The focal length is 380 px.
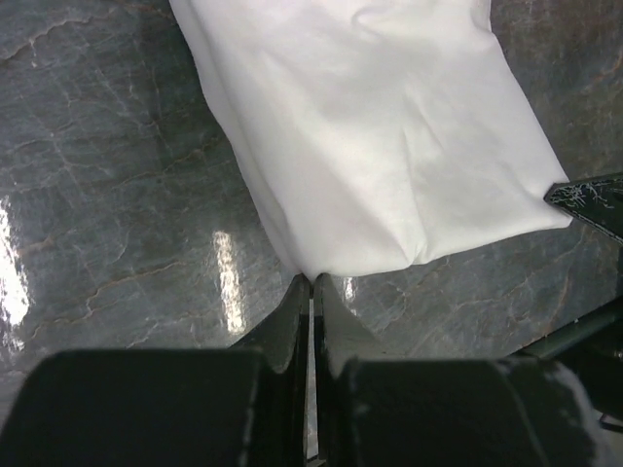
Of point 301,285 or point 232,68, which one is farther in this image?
point 232,68

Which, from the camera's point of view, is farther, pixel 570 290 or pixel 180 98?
pixel 570 290

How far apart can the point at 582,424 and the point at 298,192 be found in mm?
147

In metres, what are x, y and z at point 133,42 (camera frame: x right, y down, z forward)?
(-0.091, -0.096, 0.189)

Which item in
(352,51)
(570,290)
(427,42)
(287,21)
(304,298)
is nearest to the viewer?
(304,298)

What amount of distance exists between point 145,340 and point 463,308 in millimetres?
263

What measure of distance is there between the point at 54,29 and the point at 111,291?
0.414 ft

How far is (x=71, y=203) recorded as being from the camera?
0.183 metres

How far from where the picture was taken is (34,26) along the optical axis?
0.169 metres

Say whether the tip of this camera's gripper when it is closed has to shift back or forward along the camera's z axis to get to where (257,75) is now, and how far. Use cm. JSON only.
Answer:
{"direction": "forward", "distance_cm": 2.2}

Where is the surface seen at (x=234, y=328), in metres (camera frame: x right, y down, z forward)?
(-0.051, 0.057, 0.233)

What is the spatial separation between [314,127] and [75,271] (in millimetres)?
138

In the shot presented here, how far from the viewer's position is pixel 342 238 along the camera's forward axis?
178 mm

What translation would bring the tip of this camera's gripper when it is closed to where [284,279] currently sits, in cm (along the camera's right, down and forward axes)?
(-1.9, 1.0, 9.8)

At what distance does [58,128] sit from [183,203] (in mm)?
66

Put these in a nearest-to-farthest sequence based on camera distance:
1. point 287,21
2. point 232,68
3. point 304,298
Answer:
point 304,298 < point 232,68 < point 287,21

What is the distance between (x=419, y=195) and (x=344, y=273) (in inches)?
3.45

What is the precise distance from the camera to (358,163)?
0.195 m

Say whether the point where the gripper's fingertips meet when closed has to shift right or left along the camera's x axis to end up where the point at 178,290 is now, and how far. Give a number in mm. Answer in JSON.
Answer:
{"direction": "left", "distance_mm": 76}

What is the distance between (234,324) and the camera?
23.3 cm

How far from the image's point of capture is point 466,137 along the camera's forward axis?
10.05 inches

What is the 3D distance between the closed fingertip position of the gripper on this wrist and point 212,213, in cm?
9.5

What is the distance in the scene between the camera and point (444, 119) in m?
0.252

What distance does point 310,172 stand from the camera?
0.581 feet

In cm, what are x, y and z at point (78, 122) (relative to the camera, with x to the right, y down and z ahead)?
(-11.4, -5.4, 18.1)

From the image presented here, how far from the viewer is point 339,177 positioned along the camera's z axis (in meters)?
0.186

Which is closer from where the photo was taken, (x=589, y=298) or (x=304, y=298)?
(x=304, y=298)
